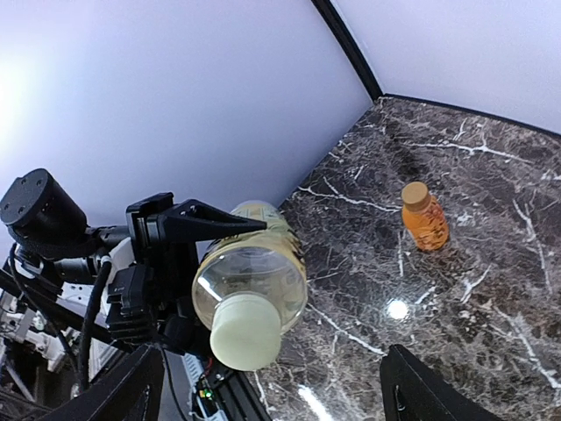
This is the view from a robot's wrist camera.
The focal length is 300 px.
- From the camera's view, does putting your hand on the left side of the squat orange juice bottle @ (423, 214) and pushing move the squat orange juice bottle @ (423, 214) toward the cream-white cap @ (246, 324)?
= no
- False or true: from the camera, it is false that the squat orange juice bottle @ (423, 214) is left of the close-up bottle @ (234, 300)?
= true
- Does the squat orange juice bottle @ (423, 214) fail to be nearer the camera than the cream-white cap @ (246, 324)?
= yes
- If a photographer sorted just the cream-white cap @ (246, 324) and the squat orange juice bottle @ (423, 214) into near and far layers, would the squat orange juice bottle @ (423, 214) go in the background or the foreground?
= the background
